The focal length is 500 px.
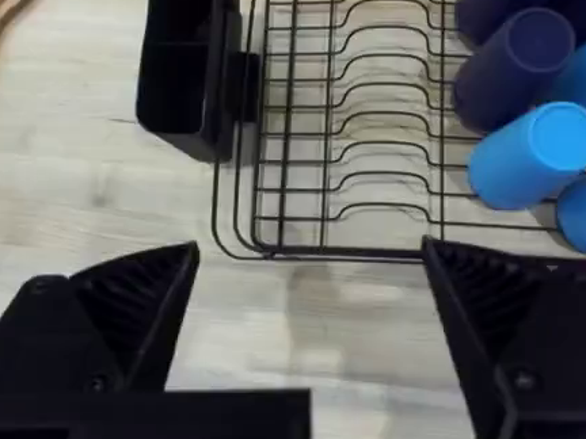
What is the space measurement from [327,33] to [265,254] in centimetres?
23.4

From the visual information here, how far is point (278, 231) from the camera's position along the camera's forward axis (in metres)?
0.474

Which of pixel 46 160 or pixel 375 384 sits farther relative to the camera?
pixel 46 160

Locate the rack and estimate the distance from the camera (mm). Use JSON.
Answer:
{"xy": [406, 132], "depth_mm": 479}

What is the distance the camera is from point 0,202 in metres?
0.500

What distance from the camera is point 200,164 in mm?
490

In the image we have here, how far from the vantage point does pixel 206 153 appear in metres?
0.421

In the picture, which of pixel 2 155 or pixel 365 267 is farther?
pixel 2 155

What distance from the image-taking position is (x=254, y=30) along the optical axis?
50.5cm

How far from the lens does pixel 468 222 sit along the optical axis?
0.461 m

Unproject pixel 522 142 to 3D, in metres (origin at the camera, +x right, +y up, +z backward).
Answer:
(0.166, 0.055, -0.353)

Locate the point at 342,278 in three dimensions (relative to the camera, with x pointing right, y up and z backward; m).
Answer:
(0.046, -0.055, -0.465)

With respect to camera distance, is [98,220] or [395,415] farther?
[98,220]

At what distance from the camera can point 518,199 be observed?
41.1 centimetres

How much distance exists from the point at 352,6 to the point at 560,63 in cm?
22.6

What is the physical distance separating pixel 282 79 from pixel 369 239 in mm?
182

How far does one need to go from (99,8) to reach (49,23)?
0.056 metres

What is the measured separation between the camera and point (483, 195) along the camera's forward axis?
44.0 cm
